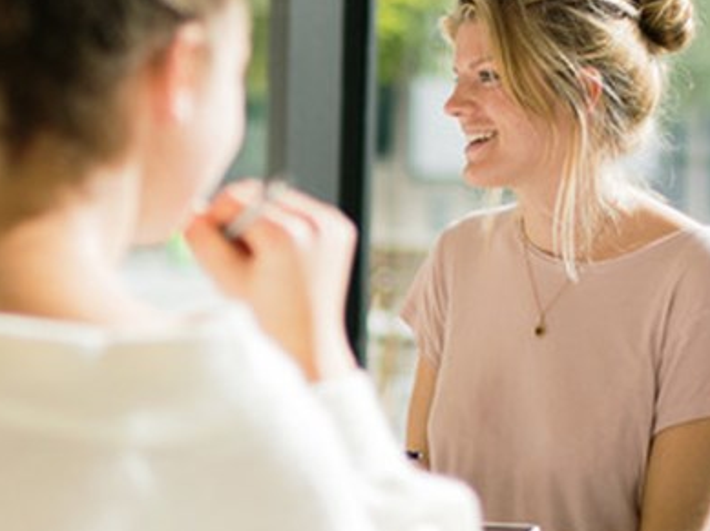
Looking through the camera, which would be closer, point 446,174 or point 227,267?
point 227,267

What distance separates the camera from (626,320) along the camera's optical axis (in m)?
2.54

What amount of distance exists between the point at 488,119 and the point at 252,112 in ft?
2.45

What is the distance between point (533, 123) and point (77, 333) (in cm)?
149

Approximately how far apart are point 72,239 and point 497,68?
4.61ft

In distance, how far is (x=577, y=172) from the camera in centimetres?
261

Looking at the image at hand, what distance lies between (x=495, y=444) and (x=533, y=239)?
270mm

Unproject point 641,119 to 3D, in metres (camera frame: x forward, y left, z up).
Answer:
(2.65, -0.37, 0.19)

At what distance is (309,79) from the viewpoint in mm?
3050

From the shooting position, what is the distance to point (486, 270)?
8.81 ft

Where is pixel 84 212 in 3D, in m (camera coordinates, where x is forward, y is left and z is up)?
(1.27, 0.17, 0.03)

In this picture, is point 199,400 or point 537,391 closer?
point 199,400

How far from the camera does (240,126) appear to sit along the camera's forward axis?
4.63ft

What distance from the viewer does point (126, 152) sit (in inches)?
50.2

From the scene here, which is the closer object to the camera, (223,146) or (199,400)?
(199,400)

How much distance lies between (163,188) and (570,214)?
1.32 metres

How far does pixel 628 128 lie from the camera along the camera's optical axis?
2635 millimetres

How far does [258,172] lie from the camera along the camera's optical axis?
359 centimetres

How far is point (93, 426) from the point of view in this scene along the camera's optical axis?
115cm

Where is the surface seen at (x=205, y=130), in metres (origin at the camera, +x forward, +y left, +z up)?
(1.34, 0.10, 0.09)

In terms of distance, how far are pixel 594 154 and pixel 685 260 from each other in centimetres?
19

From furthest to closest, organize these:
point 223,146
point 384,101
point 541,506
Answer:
1. point 384,101
2. point 541,506
3. point 223,146

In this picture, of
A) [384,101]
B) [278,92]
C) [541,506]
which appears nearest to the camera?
[541,506]
